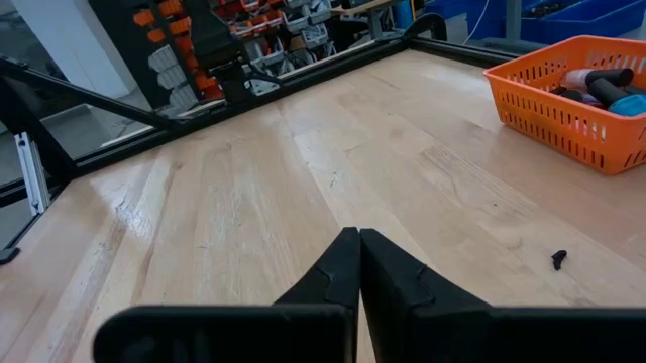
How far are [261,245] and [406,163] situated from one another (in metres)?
0.17

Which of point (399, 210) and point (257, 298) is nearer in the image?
point (257, 298)

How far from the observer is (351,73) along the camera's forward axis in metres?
0.66

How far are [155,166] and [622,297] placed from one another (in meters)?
0.58

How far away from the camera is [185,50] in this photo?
87.85 inches

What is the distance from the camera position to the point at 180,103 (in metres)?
2.42

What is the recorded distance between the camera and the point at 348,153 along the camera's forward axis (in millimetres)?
396

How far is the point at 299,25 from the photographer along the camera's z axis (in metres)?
1.89

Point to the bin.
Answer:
[575, 96]

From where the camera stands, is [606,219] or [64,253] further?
[64,253]

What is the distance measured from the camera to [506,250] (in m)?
0.22

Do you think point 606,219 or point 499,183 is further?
point 499,183

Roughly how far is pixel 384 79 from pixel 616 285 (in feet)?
1.54

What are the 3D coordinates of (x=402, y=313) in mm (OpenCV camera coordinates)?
(15, 25, 63)

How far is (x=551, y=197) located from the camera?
0.816 feet

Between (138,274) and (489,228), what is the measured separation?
31.6 centimetres

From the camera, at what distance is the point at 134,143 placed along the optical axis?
0.63 m

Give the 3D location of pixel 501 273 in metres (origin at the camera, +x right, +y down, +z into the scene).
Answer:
(0.114, 0.058, 0.210)
